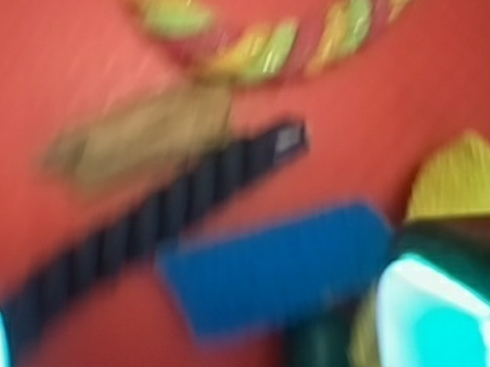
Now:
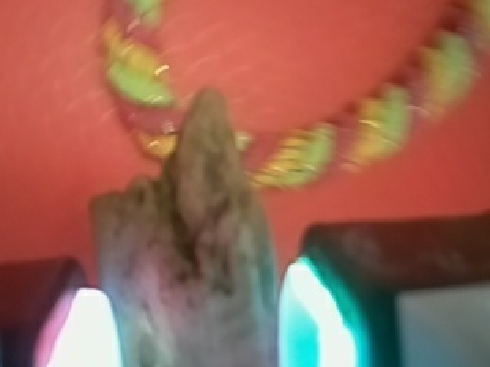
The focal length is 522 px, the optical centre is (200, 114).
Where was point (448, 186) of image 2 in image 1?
[478, 9]
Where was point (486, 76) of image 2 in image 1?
out of view
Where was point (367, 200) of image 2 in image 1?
[411, 45]
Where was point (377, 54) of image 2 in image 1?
out of view
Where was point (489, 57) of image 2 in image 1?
out of view
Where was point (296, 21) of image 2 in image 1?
out of view
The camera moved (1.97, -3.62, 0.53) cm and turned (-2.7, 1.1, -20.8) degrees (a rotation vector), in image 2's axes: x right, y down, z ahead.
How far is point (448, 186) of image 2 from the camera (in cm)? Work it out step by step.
Same point in image 1: (478, 9)
Lens distortion: too large to triangulate
Estimated depth ≈ 18.9 cm
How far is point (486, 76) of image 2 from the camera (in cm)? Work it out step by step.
Same point in image 1: out of view, so can't triangulate
Estimated depth ≈ 19.3 cm
